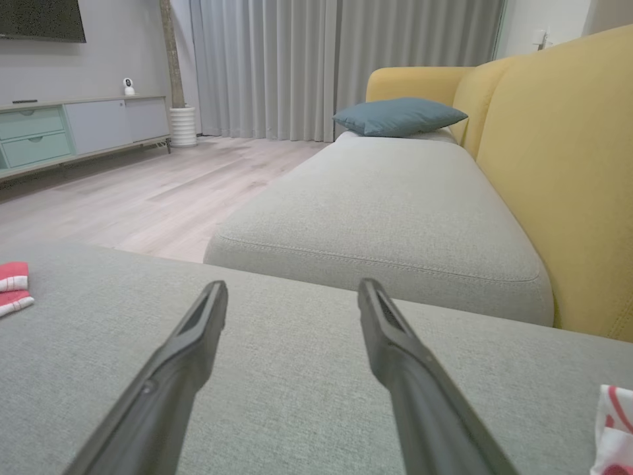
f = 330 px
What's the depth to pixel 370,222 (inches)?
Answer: 21.8 in
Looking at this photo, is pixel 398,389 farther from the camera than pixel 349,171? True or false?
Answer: false
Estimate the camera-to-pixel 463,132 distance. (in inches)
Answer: 63.3 in
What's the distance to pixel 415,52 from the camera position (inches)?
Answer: 125.5 in
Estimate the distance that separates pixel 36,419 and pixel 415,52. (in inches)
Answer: 144.7 in
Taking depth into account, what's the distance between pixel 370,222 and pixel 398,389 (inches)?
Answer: 19.1 in
